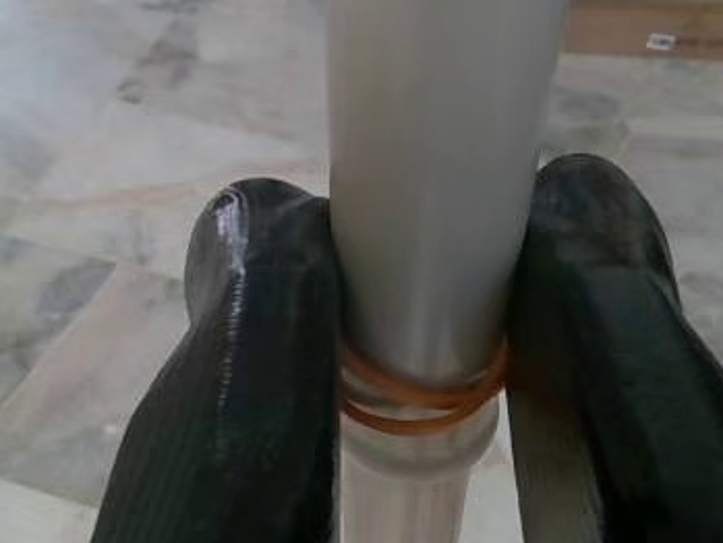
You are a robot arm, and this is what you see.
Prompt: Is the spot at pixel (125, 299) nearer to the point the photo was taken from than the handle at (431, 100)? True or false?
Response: False

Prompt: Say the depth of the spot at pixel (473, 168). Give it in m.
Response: 0.077 meters

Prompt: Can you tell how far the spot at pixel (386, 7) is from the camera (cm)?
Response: 6.6 centimeters

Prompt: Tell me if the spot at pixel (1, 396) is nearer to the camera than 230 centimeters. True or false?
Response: True

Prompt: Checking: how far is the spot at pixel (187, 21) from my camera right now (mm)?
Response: 1454 millimeters

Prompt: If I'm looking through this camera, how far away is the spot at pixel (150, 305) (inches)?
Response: 40.8 inches

